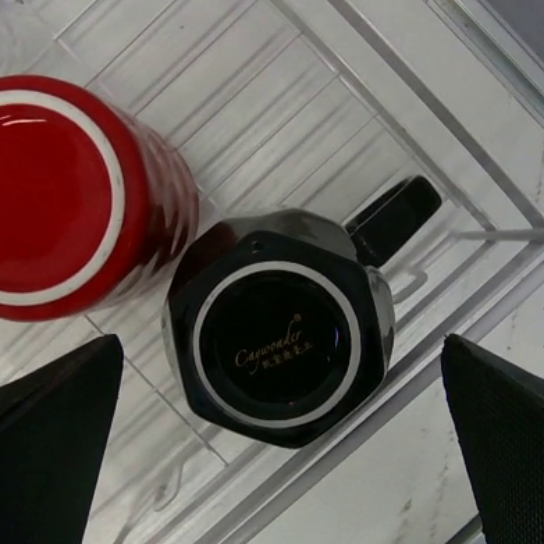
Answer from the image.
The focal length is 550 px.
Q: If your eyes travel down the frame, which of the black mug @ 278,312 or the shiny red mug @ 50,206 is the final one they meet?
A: the black mug
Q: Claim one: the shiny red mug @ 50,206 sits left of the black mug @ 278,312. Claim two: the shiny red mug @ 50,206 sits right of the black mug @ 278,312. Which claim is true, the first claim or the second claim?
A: the first claim
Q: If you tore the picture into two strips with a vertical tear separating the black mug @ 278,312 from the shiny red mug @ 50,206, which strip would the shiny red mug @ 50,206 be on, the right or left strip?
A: left
